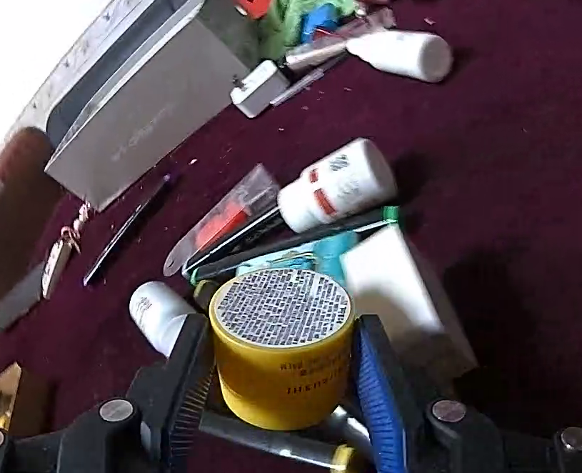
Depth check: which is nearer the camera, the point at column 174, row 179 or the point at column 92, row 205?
the point at column 174, row 179
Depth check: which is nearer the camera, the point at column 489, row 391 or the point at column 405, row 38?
the point at column 489, row 391
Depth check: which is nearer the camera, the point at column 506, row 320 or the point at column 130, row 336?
the point at column 506, row 320
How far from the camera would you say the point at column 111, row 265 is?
around 42.0cm
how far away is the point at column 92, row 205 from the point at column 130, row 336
around 27.7cm
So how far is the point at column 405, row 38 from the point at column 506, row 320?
around 18.2cm
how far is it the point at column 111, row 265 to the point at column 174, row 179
around 10.9cm
